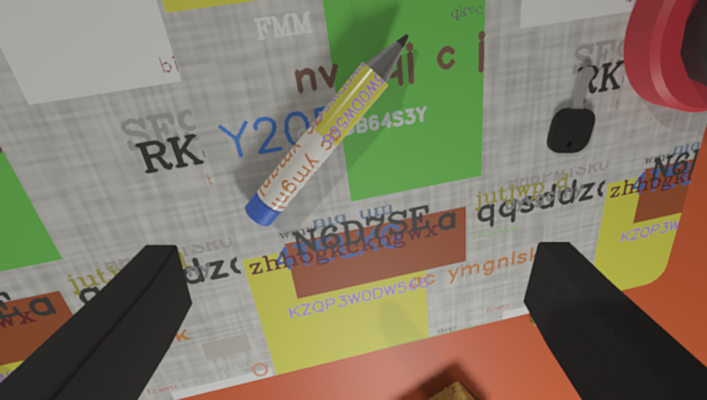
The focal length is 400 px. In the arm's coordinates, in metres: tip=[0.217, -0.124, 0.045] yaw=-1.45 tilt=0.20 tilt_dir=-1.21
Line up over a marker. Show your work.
Marker: at (324, 135)
Spot straight below the gripper: (319, 162)
Offset right in the picture ~ 0.003 m
Offset up in the picture ~ 0.014 m
Picture right, in the arm's axes = (cos(yaw), sin(yaw)) = (cos(-1.45), sin(-1.45)) = (0.121, -0.993)
Picture up, in the arm's axes = (-sin(yaw), cos(yaw)) = (0.993, 0.121)
Move = offset right * picture right + offset up * picture up = 0.003 * (0.121, -0.993) + 0.014 * (0.993, 0.121) = (0.014, -0.001) m
New position = tip + move = (0.217, -0.124) + (0.014, -0.001) = (0.231, -0.125) m
Distance to move = sqrt(0.014**2 + (-0.001)**2) = 0.014 m
Lined up to begin with (within 0.02 m)? 0.014 < 0.02, so yes
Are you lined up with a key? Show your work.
Key: at (573, 120)
Spot straight below the gripper: (319, 162)
Offset right in the picture ~ 0.146 m
Offset up in the picture ~ 0.008 m
Picture right, in the arm's axes = (cos(yaw), sin(yaw)) = (cos(-1.45), sin(-1.45)) = (0.121, -0.993)
Picture up, in the arm's axes = (-sin(yaw), cos(yaw)) = (0.993, 0.121)
Move = offset right * picture right + offset up * picture up = 0.146 * (0.121, -0.993) + 0.008 * (0.993, 0.121) = (0.026, -0.144) m
New position = tip + move = (0.217, -0.124) + (0.026, -0.144) = (0.243, -0.268) m
Distance to move = sqrt(0.026**2 + (-0.144)**2) = 0.146 m
Lined up (within 0.02 m)? 0.146 >= 0.02, so no
